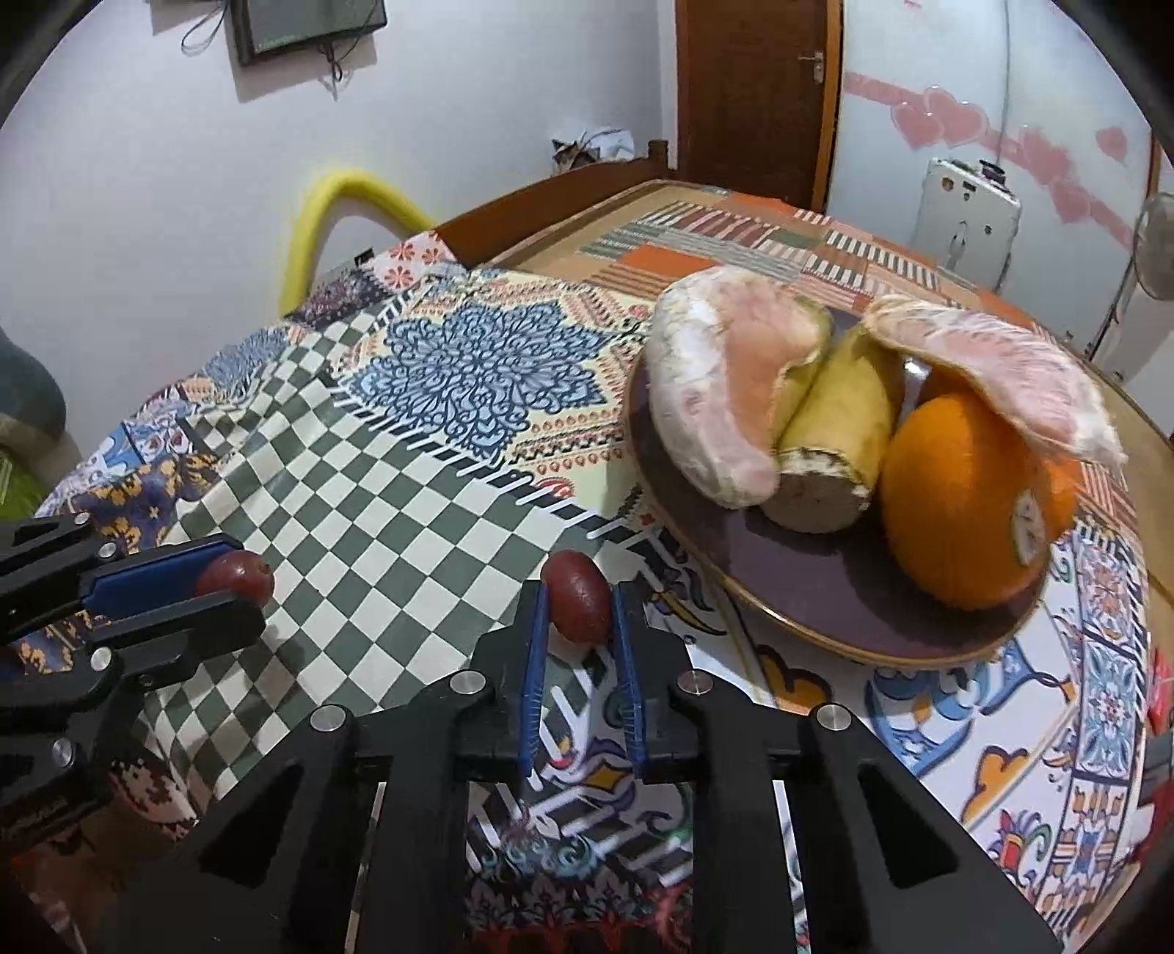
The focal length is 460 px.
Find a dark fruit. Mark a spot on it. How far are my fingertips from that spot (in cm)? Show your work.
Where the fingertips would meet: pixel (576, 612), depth ≈ 12.9 cm
Dark fruit: pixel (580, 594), depth ≈ 11.9 cm
Forward = object depth − fingertip depth = 11.9 − 12.9 = -1.0 cm
Right of the fingertips ≈ 0.1 cm
Down from the fingertips ≈ -0.8 cm
Straight-line distance = √(forward² + right² + down²) = √((-1.0)² + 0.1² + (-0.8)²) = 1.3 cm
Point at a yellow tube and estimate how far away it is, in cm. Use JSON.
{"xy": [352, 183], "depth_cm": 89.6}
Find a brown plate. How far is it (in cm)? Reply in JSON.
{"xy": [837, 591], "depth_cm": 11.7}
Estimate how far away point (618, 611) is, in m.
0.10
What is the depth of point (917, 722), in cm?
9.6
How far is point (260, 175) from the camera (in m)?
0.69
